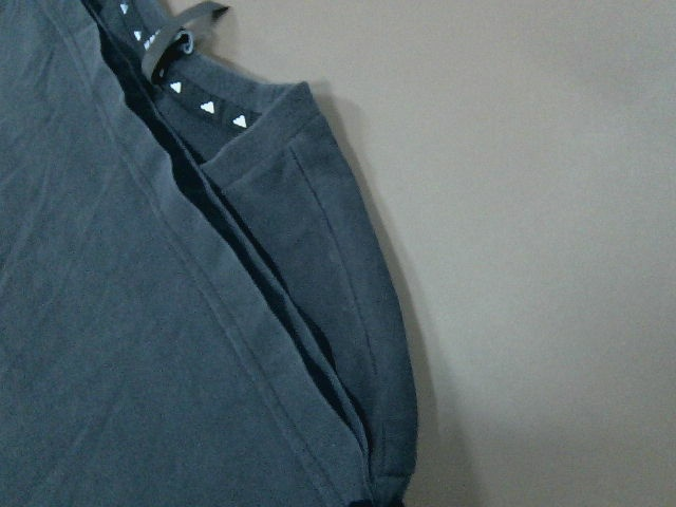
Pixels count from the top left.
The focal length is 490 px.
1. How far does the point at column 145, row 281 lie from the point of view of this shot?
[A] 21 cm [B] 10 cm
A
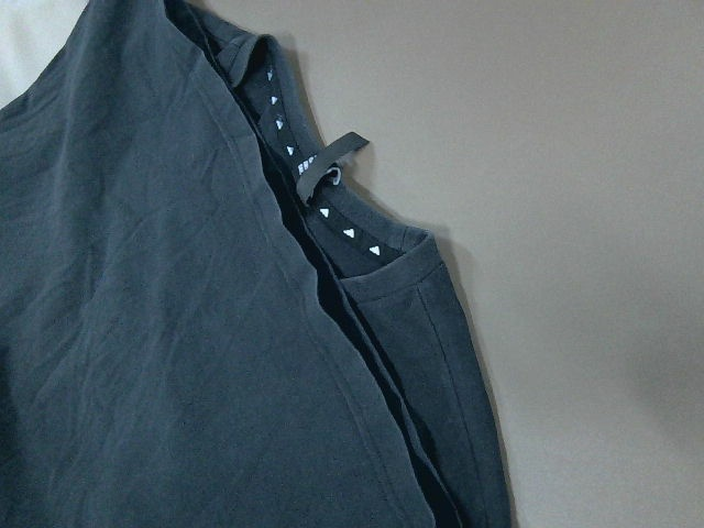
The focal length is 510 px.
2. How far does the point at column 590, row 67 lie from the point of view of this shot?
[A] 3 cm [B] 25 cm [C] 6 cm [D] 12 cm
B
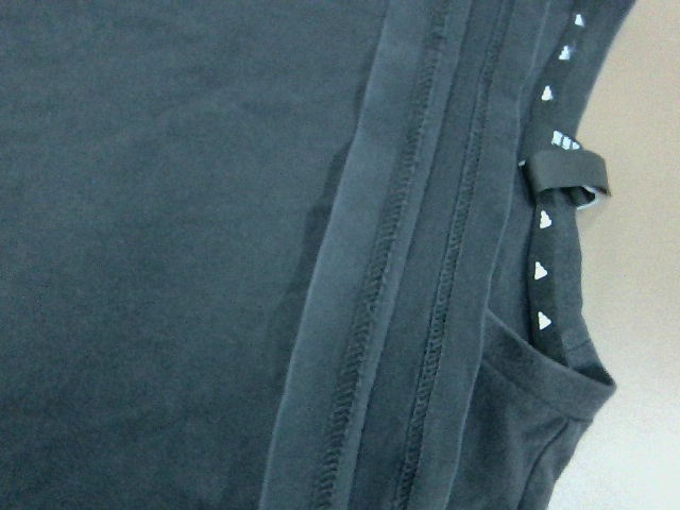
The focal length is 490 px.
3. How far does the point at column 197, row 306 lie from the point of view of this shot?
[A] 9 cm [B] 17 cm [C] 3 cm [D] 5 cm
B
